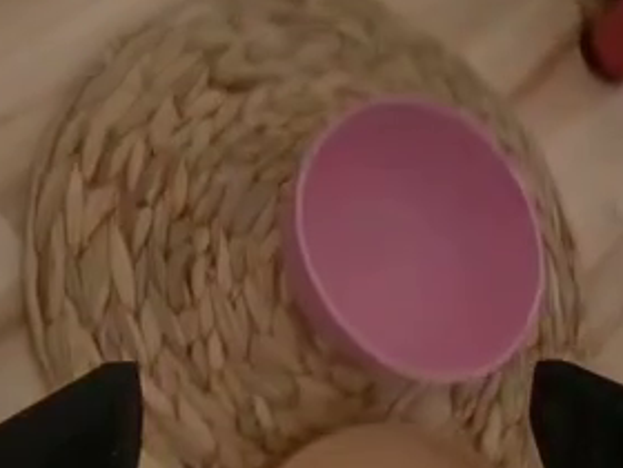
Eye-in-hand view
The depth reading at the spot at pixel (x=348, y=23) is 48.2 centimeters.
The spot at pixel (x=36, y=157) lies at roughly 37.2 centimeters from the camera.
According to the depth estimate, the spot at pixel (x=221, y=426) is 37.0 centimeters from the camera.
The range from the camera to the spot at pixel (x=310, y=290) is 33.8 centimeters.
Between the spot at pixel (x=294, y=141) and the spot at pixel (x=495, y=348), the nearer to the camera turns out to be the spot at pixel (x=495, y=348).
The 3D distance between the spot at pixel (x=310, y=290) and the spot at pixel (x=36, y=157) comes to 16.1 centimeters.
